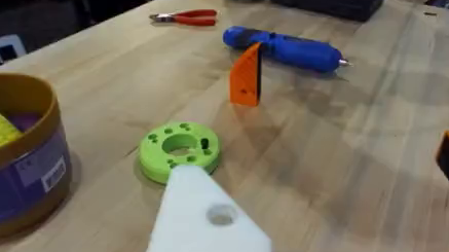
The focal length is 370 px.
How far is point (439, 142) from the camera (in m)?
0.469
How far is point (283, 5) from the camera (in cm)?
85.4
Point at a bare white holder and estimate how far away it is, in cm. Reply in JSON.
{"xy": [203, 234], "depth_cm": 12.5}
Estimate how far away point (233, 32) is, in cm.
64.1
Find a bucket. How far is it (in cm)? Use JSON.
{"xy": [4, 182], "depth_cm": 29.7}
